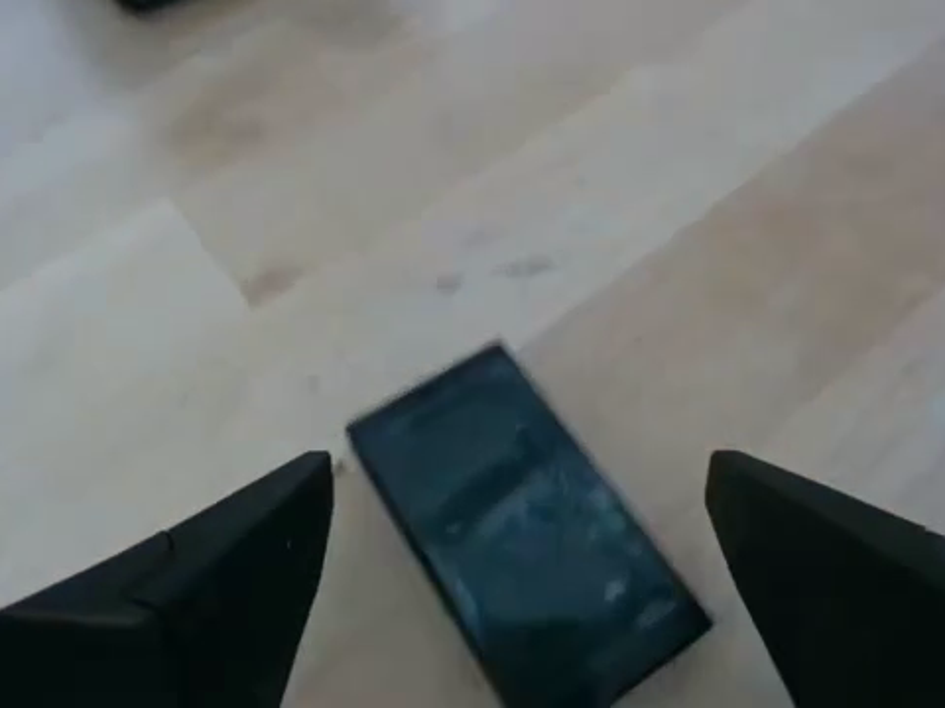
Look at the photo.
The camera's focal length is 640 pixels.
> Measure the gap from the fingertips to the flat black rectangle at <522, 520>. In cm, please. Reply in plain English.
The gap from the gripper tips to the flat black rectangle at <522, 520> is around 0.9 cm.
